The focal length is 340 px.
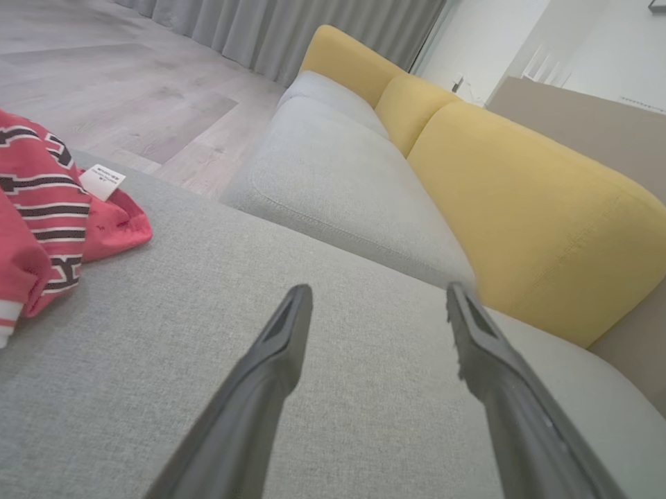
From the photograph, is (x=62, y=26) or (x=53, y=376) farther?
(x=62, y=26)

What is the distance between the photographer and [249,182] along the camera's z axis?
0.639 m

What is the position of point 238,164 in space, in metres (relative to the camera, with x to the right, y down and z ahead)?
(-0.398, -0.361, 1.521)

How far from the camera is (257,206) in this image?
608 mm

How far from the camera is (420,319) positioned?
40.1 centimetres

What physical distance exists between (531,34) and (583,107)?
77.2 centimetres

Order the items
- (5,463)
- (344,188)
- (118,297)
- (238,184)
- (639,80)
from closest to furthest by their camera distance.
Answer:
(5,463) < (118,297) < (238,184) < (344,188) < (639,80)

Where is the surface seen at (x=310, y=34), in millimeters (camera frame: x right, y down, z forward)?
(-209, -2049, 3335)

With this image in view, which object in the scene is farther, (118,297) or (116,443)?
(118,297)

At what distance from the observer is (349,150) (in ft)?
3.238

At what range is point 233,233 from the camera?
1.322ft

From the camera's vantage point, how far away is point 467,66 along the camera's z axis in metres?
2.141

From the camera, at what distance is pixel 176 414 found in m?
0.211

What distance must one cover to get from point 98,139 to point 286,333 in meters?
1.370

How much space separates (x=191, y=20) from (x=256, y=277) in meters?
3.802

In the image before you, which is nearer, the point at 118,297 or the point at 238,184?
the point at 118,297

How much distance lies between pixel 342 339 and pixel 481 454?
157mm

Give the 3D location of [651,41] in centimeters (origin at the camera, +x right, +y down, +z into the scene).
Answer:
(130.1, -86.7, 121.9)

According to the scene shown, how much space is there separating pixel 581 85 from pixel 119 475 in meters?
2.072

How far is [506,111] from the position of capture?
60.60 inches

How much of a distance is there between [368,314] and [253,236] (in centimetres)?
16.4

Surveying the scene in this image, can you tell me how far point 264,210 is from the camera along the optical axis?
0.607m

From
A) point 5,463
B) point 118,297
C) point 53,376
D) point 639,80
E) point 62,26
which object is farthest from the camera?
point 62,26
